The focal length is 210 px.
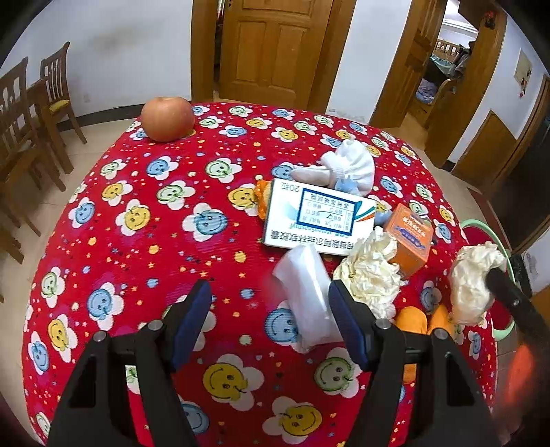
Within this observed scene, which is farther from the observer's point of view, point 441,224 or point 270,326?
point 441,224

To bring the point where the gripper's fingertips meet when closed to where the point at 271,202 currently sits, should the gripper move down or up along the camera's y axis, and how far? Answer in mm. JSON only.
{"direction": "up", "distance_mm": 53}

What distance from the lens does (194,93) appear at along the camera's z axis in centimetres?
122.9

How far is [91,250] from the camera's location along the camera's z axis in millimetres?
140

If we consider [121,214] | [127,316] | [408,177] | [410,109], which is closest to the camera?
[127,316]

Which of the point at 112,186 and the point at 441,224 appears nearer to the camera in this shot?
the point at 112,186

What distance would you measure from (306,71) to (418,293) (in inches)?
63.98

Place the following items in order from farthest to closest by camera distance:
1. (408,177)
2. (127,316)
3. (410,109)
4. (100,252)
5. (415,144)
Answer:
(410,109) > (415,144) > (408,177) > (100,252) > (127,316)

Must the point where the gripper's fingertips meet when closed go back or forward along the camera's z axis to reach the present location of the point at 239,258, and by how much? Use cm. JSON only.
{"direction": "forward", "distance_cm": 3.3}

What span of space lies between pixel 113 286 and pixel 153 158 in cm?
16.1

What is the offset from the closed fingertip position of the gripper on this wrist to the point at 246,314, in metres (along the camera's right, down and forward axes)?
(-0.018, 0.026, 0.008)

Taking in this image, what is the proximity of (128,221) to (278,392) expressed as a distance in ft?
0.619

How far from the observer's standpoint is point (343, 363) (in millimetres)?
120

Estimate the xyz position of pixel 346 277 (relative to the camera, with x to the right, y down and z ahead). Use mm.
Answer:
(48, 32, 127)

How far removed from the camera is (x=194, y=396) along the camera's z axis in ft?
0.317

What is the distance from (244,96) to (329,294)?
1.829 metres

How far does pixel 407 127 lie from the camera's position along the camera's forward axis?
201.6 cm

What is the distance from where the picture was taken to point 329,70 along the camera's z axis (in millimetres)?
1060

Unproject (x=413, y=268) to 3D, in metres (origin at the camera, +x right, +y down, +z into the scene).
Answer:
(0.113, 0.032, 0.140)

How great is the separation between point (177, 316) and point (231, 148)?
215 mm

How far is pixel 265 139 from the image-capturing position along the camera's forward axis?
0.881ft

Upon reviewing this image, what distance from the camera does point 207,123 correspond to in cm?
28.1

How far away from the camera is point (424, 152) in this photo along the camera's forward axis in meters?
1.676

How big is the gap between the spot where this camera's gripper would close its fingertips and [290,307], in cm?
3.1

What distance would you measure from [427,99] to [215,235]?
3.672 metres

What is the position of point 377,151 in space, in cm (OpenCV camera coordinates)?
(17.6, -12.8, 30.6)

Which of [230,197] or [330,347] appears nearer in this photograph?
[330,347]
